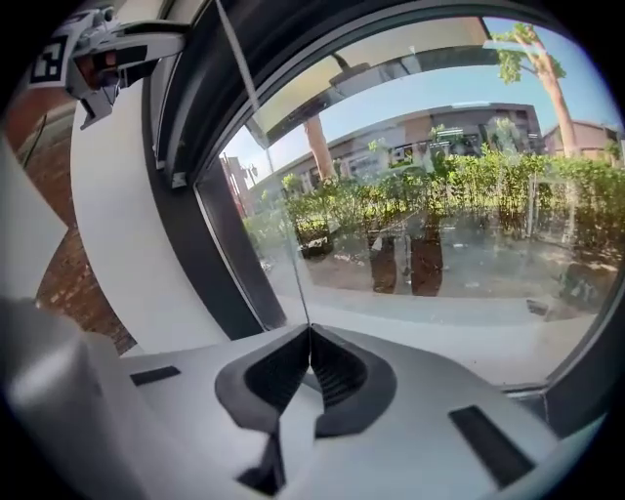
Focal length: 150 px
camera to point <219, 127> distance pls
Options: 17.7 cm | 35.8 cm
17.7 cm

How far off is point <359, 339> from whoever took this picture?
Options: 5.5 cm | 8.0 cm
8.0 cm

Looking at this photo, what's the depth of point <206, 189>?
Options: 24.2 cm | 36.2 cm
36.2 cm

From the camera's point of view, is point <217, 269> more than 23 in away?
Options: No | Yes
No

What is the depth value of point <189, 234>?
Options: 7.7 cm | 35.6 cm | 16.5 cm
35.6 cm

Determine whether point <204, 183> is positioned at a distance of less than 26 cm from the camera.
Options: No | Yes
No

